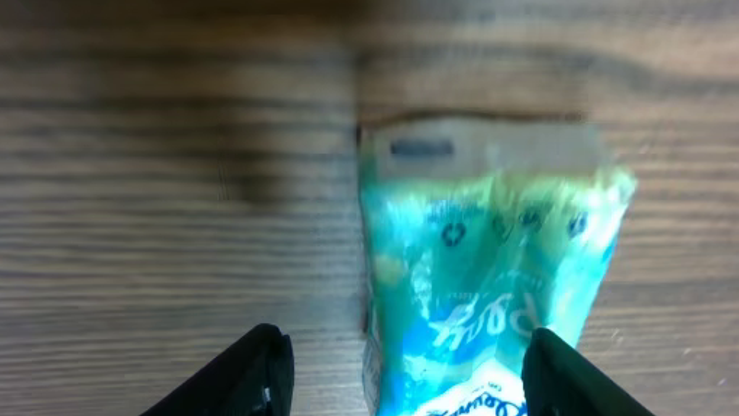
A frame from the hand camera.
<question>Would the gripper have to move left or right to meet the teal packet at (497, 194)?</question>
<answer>Right.</answer>
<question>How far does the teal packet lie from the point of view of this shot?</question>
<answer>85 mm.</answer>
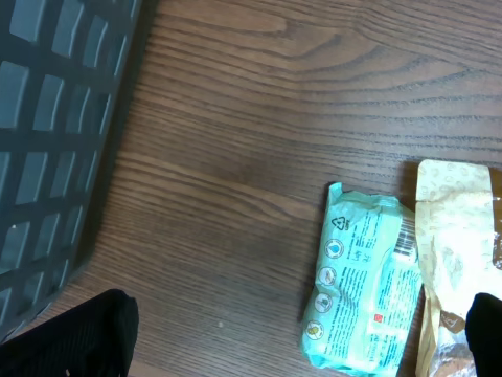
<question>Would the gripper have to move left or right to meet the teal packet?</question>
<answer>Right.</answer>
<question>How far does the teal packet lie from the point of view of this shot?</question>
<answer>226 mm.</answer>
